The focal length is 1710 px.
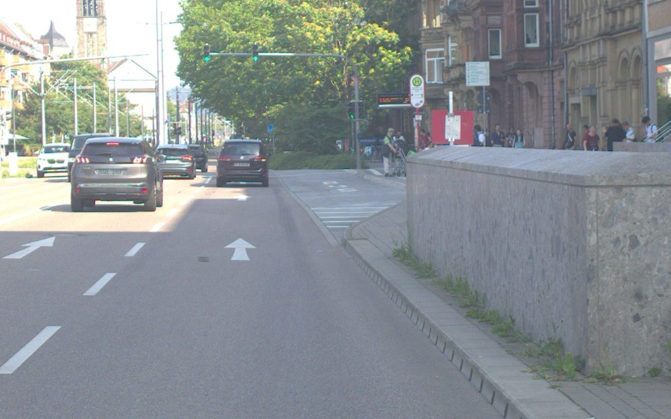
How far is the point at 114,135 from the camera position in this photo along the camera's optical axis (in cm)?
3692

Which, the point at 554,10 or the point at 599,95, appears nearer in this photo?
the point at 599,95

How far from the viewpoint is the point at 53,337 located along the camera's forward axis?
1363 cm

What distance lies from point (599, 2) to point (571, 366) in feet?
180

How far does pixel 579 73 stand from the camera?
70363mm

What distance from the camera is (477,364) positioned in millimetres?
11411

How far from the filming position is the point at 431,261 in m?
19.8

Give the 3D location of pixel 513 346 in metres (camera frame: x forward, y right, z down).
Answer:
(11.99, 1.24, 0.95)

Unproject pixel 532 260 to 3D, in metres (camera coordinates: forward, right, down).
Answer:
(12.72, 1.45, 0.38)

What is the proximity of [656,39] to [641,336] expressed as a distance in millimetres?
47971

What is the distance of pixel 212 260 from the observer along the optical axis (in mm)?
22359

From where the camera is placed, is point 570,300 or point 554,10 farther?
point 554,10

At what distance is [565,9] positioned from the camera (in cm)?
7259

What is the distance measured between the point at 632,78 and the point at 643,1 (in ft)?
10.9

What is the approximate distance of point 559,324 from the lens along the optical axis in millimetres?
11435

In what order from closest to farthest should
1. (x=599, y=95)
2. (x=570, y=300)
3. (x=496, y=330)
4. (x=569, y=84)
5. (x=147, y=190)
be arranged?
1. (x=570, y=300)
2. (x=496, y=330)
3. (x=147, y=190)
4. (x=599, y=95)
5. (x=569, y=84)

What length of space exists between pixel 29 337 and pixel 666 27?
146ft

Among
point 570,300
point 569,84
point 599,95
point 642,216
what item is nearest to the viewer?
point 642,216

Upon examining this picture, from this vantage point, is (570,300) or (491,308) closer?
(570,300)

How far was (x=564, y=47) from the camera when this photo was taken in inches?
2862

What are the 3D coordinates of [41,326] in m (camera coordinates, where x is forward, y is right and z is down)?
(14.41, -2.48, 0.98)

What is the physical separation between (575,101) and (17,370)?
204 feet

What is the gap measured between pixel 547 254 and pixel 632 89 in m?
49.3
